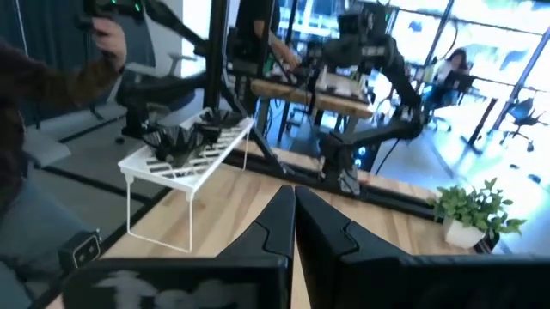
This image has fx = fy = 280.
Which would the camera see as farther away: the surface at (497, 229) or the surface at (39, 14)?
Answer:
The surface at (39, 14), I'd say.
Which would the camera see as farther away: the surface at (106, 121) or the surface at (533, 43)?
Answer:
The surface at (533, 43), I'd say.
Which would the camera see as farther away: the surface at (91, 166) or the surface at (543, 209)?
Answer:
The surface at (543, 209), I'd say.
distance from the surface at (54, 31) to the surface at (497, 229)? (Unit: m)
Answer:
Best guess: 3.11 m.
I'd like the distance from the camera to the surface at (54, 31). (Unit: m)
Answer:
Maybe 2.31 m.
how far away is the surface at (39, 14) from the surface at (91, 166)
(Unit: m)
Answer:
It's about 1.27 m.
